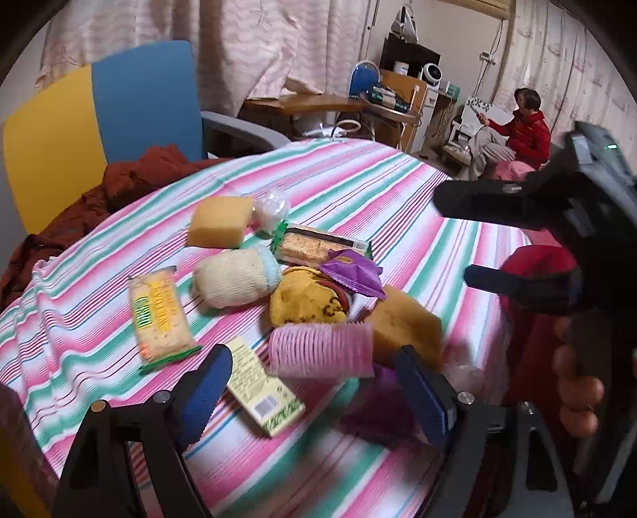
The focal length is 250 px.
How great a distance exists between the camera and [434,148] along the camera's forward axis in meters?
2.088

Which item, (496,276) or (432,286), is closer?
(496,276)

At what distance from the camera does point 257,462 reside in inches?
5.30

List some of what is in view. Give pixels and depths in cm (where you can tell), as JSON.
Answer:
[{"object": "colour-block chair", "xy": [120, 104]}, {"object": "seated person", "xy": [522, 132]}, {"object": "striped tablecloth", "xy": [398, 191], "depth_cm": 39.8}]

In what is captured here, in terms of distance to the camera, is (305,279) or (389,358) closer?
(389,358)

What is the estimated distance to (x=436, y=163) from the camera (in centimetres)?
193.8

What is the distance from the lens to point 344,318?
0.170 m

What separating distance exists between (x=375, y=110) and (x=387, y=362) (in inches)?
64.14

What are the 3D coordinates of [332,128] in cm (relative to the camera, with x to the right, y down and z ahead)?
(8.3, -65.3, 92.1)

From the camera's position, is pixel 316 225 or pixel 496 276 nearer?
pixel 496 276

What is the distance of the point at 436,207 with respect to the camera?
3.86 inches

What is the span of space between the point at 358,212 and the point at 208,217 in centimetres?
20.3

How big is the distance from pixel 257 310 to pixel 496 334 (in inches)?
10.47

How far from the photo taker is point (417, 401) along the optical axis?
8.1 centimetres

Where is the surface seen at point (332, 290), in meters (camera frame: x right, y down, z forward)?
(0.014, 0.009, 0.176)

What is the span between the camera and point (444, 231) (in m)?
0.339

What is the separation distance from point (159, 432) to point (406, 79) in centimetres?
226.0

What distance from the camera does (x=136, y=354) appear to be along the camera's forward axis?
0.171m
